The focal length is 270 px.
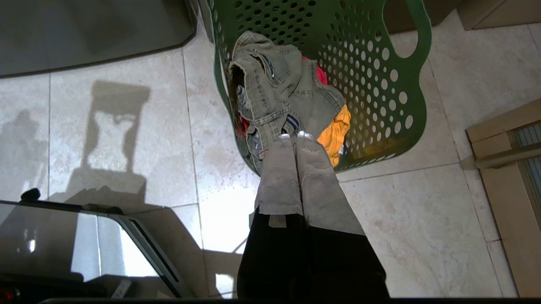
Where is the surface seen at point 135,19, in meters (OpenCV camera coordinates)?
(-0.306, -0.300, 0.602)

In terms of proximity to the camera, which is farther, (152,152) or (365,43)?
(152,152)

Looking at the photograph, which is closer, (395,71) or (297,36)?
(395,71)

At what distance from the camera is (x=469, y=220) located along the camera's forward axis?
0.687 meters

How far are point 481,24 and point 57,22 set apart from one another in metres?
1.076

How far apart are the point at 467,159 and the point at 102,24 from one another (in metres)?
0.953

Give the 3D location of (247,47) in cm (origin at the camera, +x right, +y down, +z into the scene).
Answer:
(-5.6, -23.3, 59.5)

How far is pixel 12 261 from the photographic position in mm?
386

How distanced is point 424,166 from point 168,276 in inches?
25.58

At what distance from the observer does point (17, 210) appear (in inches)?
15.32

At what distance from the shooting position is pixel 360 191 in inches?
26.93

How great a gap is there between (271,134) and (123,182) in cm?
40.8

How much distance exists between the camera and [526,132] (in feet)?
1.909

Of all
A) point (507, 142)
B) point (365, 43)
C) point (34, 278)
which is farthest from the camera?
point (507, 142)

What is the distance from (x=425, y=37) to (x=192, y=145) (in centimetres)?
53.7

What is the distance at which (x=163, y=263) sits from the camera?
42.6 cm

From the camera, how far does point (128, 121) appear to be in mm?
689

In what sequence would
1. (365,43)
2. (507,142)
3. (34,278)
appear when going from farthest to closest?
(507,142)
(365,43)
(34,278)

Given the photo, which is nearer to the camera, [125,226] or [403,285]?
[125,226]

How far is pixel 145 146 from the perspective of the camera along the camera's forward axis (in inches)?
26.68

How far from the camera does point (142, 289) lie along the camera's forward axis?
0.390 meters

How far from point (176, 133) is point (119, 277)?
38.0 cm

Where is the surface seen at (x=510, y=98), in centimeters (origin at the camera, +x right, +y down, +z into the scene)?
(68.3, -16.0, 77.4)
